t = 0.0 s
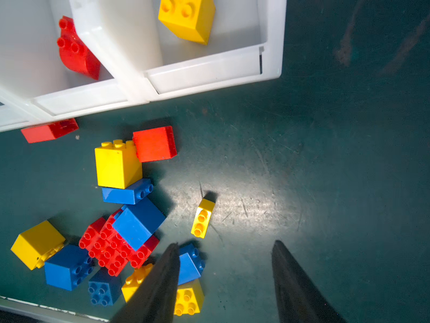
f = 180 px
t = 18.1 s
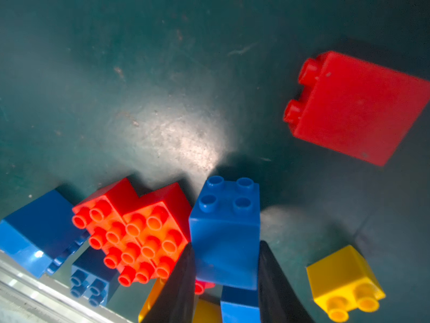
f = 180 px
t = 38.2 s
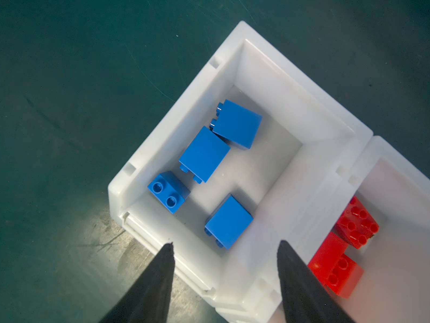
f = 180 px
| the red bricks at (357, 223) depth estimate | 0.178 m. |
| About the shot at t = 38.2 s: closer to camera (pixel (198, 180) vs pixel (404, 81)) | Pixel (198, 180). |
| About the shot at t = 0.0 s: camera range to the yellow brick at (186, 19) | 0.135 m. |
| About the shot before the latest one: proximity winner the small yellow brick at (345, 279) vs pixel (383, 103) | Pixel (383, 103). |
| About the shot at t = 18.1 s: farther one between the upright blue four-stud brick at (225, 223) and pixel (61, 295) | Pixel (61, 295). |
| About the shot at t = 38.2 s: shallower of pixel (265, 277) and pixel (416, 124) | Pixel (265, 277). |
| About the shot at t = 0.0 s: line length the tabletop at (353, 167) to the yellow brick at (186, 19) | 0.193 m. |
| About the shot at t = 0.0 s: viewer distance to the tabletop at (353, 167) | 0.171 m. |
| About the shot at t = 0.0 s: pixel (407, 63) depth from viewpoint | 0.143 m. |
